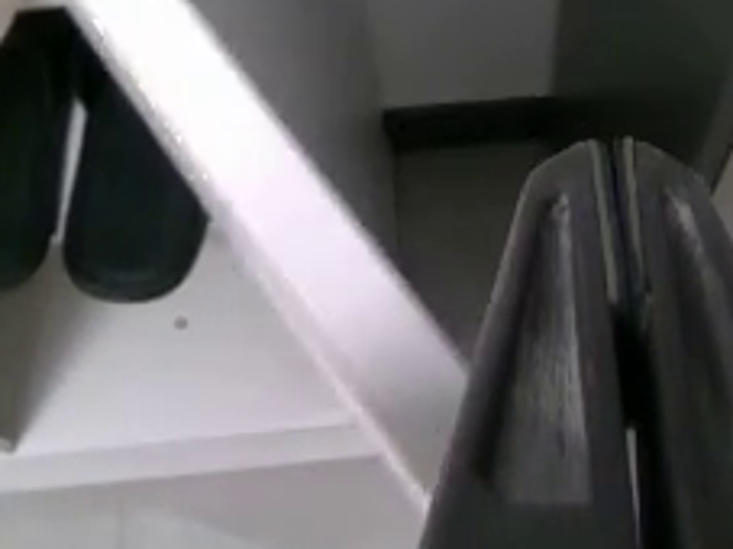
From where this photo was taken, how far away is the surface at (62, 334), in inches? Reply in plain English.
Answer: It's roughly 35.2 in from the lens.
Next, the distance between the surface at (62, 334) and the surface at (221, 476). (in inches) Reply in plain English.
Answer: Best guess: 8.4 in.
Estimate the distance between the camera and the surface at (143, 437). (in inches) Reply in plain English.
Answer: Somewhere near 34.2 in.
Depth check: which is nearer the camera, the surface at (214, 421) or the surface at (263, 469)? Reply in plain English.
Answer: Closer: the surface at (214, 421)
Estimate, in the real 3D scene, the distance from the surface at (214, 421) to the surface at (143, 437). (in inches) Reply in plain English.
Answer: The distance is about 2.2 in.
the depth at the surface at (376, 295), in inches? Reply in plain English.
Answer: I'd say 5.2 in.
Can you tell if the surface at (221, 476) is more than 23 in away from the camera?
Answer: Yes.
Find the real distance, not the image one, between the surface at (263, 469) and the surface at (376, 295). (in inches) Reply in plain English.
Answer: The distance is about 35.6 in.
